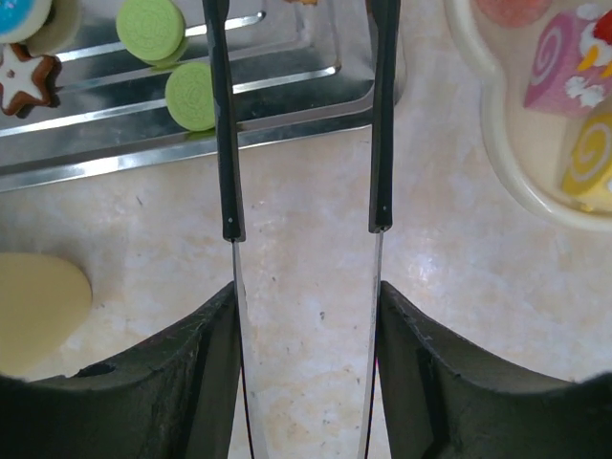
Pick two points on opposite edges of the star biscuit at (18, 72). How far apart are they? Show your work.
Actual size ~ 4.8 cm
Edges: (13, 115), (22, 47)
Apparent size = sqrt((22 - 13)**2 + (115 - 47)**2) = 69 px
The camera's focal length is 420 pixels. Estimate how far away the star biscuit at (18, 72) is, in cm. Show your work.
Depth = focal length * actual size / apparent size = 420 * 4.8 / 69 = 29.2 cm
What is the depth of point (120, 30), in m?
0.28
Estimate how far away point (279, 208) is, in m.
0.30
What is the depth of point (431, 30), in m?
0.28
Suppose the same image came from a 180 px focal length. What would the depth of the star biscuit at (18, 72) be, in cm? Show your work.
Depth = focal length * actual size / apparent size = 180 * 4.8 / 69 = 12.5 cm
